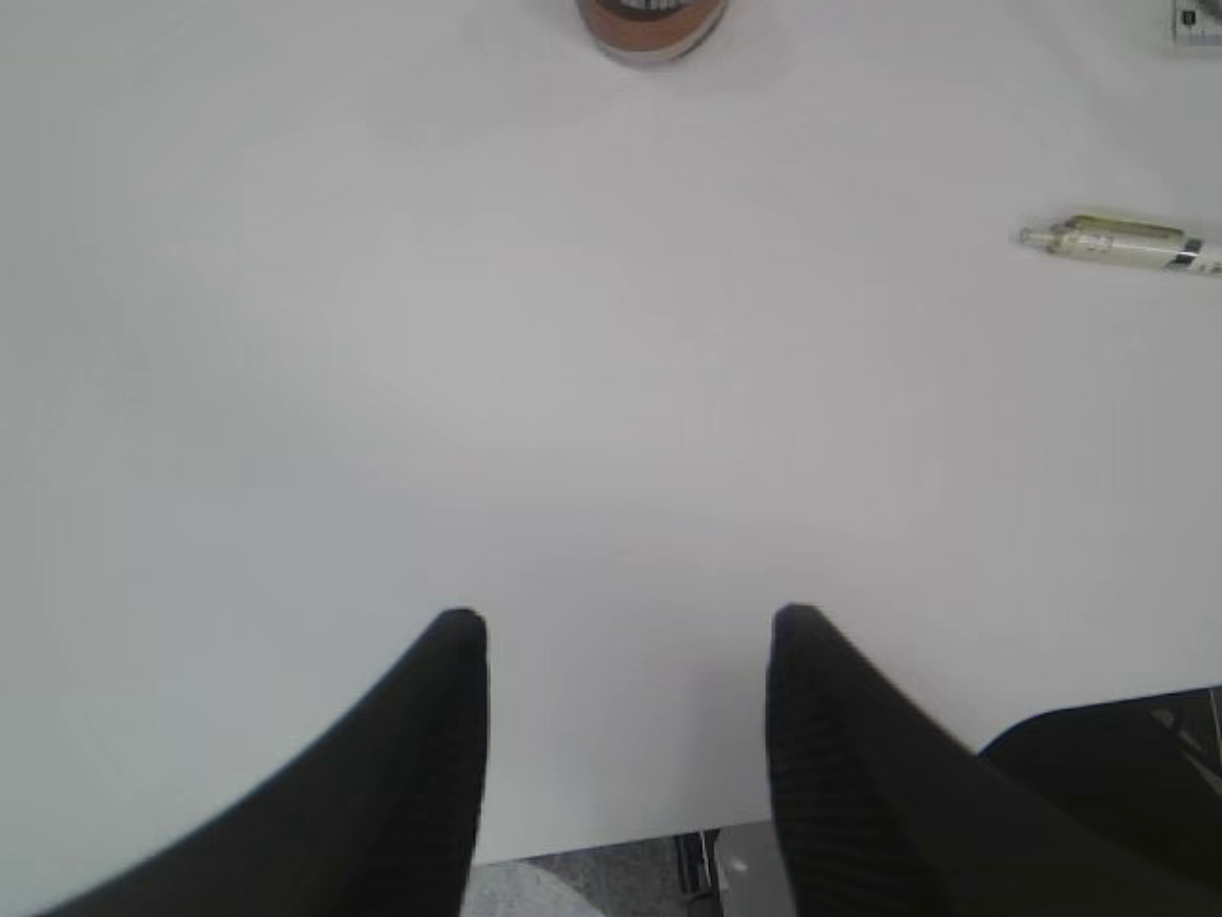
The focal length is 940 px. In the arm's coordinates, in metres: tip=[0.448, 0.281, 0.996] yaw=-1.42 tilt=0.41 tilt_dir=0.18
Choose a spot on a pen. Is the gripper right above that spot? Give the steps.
Pen: at (1100, 239)
Where the gripper would land: (627, 538)
Error right in the image ≈ 0.170 m
Error up in the image ≈ 0.111 m
Image right, in the arm's axes = (cos(yaw), sin(yaw)) = (cos(-1.42), sin(-1.42)) = (0.150, -0.989)
Image up, in the arm's axes = (-sin(yaw), cos(yaw)) = (0.989, 0.150)
Move = error right * image right + error up * image up = 0.170 * (0.150, -0.989) + 0.111 * (0.989, 0.150) = (0.135, -0.151) m
New position = tip + move = (0.448, 0.281) + (0.135, -0.151) = (0.583, 0.130) m
Distance to move = sqrt(0.135^2 + (-0.151)^2) = 0.203 m
Lined up (within 0.02 m)? 0.203 >= 0.02, so no
